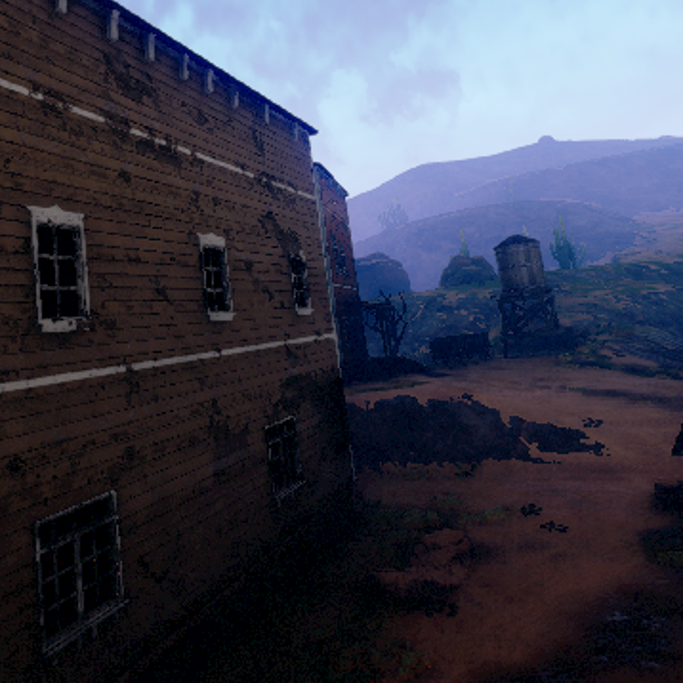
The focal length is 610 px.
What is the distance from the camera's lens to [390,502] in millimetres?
19041

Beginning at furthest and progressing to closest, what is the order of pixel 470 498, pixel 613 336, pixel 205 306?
pixel 613 336, pixel 470 498, pixel 205 306

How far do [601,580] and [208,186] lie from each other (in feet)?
34.8

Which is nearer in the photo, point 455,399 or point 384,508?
point 384,508

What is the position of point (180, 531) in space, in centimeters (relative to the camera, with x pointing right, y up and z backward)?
(-262, -298, -1045)

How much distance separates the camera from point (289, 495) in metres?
14.1

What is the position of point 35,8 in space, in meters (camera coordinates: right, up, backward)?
(-4.52, 4.89, -8.12)

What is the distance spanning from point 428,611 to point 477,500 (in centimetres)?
665

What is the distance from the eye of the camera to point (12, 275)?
7.61 meters

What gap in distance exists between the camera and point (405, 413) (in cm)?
2387

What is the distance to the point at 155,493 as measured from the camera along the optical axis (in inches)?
392

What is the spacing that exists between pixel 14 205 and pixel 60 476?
141 inches

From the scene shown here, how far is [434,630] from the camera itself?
11378mm

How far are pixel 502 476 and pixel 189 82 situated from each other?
1501 cm

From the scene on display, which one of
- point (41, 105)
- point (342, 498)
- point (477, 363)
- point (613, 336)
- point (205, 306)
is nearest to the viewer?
point (41, 105)

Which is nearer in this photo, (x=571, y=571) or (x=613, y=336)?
(x=571, y=571)

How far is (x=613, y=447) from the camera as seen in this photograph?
66.9ft

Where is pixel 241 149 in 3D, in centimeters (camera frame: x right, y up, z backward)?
(-233, 448, -1360)

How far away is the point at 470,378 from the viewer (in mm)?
29576

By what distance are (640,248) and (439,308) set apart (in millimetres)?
29382

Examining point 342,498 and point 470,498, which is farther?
point 470,498

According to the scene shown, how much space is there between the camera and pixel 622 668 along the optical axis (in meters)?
9.68

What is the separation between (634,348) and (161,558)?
32170mm
